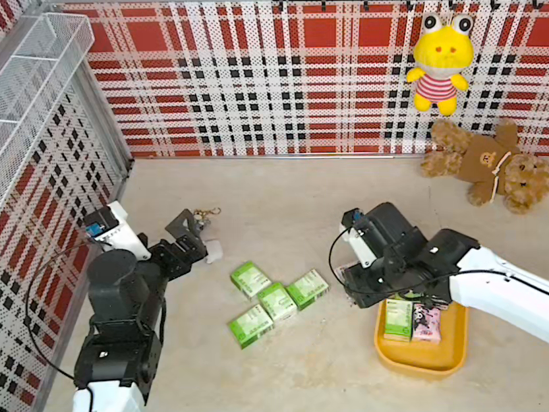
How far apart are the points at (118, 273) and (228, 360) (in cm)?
41.9
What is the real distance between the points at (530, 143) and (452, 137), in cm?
24.6
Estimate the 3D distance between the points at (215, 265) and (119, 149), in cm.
43.4
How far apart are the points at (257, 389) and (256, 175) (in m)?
0.532
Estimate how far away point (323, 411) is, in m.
0.855
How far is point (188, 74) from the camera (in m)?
1.092
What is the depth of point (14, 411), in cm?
85.8
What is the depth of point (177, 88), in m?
1.128
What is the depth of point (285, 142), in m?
1.266
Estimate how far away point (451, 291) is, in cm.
58.3
